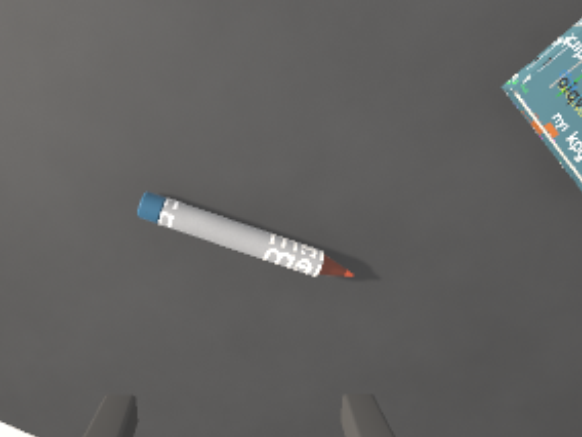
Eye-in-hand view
From the viewpoint of this photo, the spot at pixel (482,394) is 10.2 inches away.
Relative to the camera, the spot at pixel (484,212) sits at a depth of 8.7 inches.
In this image, the depth of the spot at pixel (179,243) is roughly 8.5 inches.
Looking at the spot at pixel (183,401) and the marker at pixel (236,236), what sits nearer the lens is the marker at pixel (236,236).
The camera is separated from the spot at pixel (365,378) by 9.8 inches.
Judging by eye, the spot at pixel (400,333) is 9.5 inches from the camera.
Looking through the camera, the spot at pixel (111,253) is about 8.5 inches away.
The estimated distance from the marker at pixel (236,236) to the spot at pixel (484,212) is 4.7 inches.
